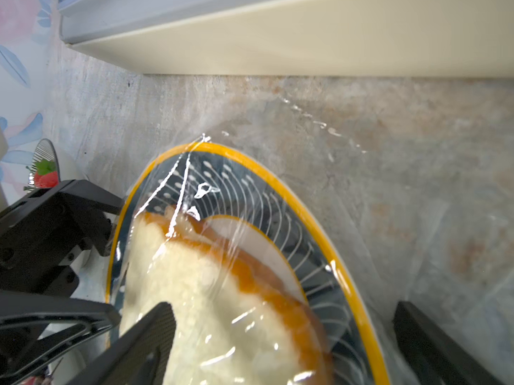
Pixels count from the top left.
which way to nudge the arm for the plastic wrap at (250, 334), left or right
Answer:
Pretty sure it's left.
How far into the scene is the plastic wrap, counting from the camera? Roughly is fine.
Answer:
About 4 in from the camera.
